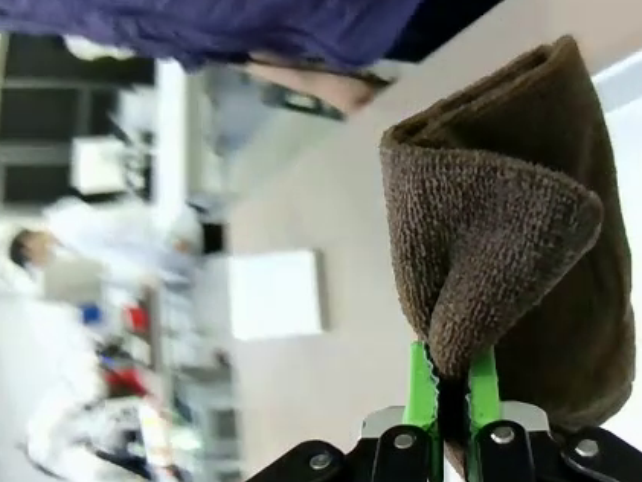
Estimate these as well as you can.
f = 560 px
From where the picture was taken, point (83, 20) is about 49 cm away.
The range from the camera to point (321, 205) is 69 cm.
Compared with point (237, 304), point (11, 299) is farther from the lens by 412 cm.
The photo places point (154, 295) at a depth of 242 cm.
